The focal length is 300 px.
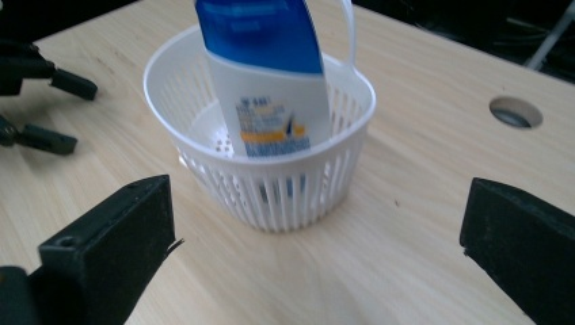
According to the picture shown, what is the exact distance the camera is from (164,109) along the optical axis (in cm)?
20.8

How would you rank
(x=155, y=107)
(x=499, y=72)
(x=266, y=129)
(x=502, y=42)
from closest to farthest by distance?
1. (x=266, y=129)
2. (x=155, y=107)
3. (x=499, y=72)
4. (x=502, y=42)

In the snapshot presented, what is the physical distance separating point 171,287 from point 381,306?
14.8cm

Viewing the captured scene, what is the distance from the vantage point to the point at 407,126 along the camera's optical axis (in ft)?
0.964

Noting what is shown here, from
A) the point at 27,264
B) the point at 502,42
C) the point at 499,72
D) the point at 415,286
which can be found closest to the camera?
the point at 415,286

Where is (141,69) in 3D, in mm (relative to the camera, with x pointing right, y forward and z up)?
(-184, 372, 118)

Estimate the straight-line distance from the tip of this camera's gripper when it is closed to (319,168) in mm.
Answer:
58

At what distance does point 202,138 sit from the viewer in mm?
273

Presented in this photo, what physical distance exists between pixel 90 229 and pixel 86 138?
0.299m

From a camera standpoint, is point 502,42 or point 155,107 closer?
point 155,107

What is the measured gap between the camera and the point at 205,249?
228mm

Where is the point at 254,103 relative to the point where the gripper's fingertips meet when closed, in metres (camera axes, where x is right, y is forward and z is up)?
(-0.025, 0.035, 0.036)

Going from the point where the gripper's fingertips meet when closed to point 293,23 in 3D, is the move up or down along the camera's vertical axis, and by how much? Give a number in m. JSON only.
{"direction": "up", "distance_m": 0.068}

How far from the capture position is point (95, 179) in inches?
10.76

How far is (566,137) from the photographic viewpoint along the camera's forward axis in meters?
0.278

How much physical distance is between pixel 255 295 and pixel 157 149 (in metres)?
0.173

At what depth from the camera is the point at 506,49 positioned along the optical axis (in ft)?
4.481

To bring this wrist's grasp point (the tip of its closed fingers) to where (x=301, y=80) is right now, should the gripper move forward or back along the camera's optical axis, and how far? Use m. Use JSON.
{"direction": "forward", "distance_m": 0.033}

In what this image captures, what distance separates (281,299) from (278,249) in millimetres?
36

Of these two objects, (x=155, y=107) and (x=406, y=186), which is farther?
(x=406, y=186)

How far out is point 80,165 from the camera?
0.931 ft

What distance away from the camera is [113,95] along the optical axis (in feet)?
1.131

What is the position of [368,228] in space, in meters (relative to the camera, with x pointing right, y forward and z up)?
(0.064, 0.232, -0.052)

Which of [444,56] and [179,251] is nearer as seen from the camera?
[179,251]

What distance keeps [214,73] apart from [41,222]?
223 millimetres

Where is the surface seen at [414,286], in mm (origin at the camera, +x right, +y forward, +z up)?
(89, 205, -87)

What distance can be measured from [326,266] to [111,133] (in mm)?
255
